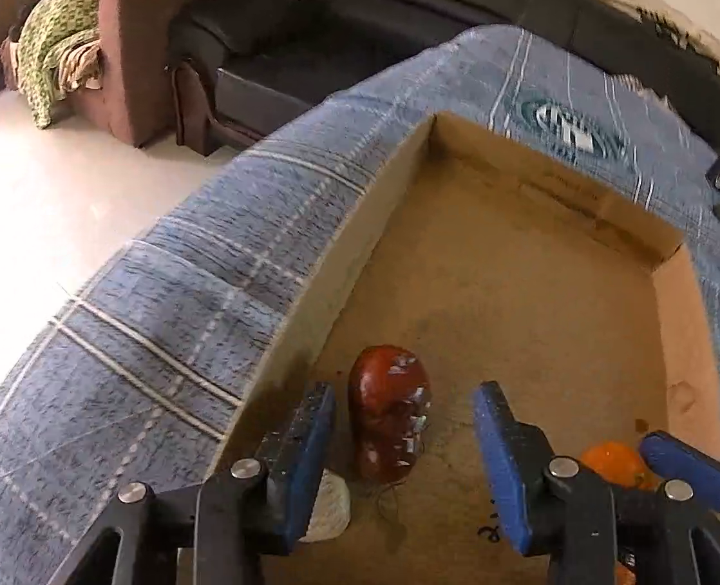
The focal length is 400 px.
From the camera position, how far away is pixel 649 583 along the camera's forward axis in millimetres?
43

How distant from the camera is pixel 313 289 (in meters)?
0.141

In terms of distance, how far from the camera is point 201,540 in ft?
0.186

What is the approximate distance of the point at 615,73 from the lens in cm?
91.7

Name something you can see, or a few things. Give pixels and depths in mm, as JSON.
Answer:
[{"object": "dark red fruit", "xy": [389, 412], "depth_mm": 112}, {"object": "blue checked cloth", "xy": [137, 306], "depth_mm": 152}]

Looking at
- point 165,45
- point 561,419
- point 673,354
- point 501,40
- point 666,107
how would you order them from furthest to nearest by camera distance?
point 165,45 > point 666,107 > point 501,40 > point 673,354 > point 561,419

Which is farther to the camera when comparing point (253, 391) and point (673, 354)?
point (673, 354)

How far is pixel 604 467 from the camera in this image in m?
0.121

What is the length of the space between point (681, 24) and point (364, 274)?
1.592 m

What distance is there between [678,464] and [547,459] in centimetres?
9.6

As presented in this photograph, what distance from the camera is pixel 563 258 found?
22.1 centimetres

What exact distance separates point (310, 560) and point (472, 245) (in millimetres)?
174

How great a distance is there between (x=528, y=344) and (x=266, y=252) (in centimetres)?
13.2

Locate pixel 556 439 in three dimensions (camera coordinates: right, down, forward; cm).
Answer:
(8.6, 6.6, 15.2)

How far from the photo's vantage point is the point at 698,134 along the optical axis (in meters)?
0.872

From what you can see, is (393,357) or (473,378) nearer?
(393,357)

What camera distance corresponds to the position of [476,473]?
5.52 inches

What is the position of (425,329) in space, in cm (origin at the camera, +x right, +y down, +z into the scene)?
(2.9, 1.7, 17.6)
